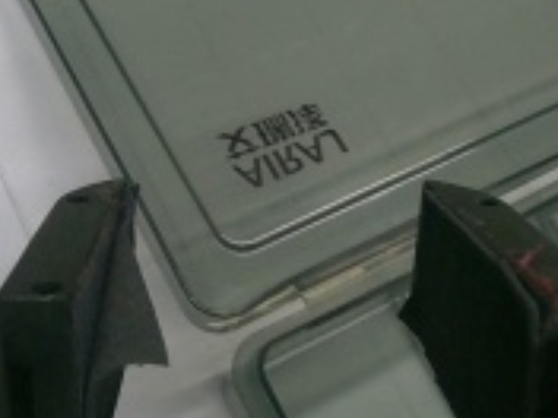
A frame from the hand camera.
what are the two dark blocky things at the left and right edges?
the gripper's jaws

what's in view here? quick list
two clear containers, dark gripper jaws, white surface

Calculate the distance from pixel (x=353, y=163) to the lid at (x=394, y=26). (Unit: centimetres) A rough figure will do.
5

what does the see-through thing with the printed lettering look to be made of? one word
plastic

